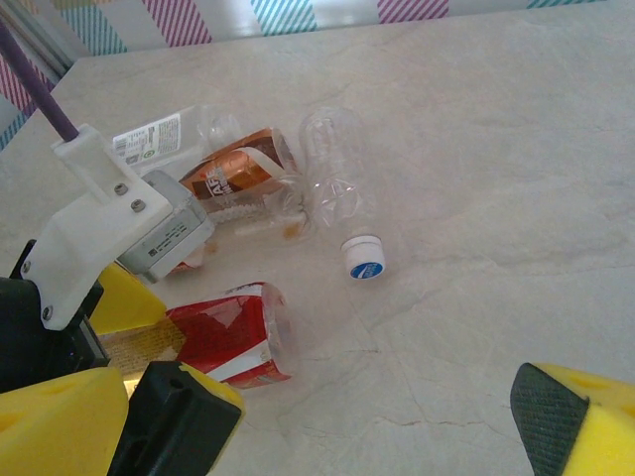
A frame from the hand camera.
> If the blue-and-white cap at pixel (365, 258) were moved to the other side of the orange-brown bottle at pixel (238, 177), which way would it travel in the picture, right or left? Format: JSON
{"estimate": "left"}
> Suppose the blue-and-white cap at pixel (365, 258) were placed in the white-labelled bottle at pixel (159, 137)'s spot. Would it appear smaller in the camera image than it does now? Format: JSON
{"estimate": "yes"}
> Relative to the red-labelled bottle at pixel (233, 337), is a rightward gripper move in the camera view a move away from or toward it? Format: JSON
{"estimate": "away from"}
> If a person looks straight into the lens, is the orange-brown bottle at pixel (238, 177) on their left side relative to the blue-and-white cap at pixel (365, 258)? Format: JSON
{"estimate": "no"}
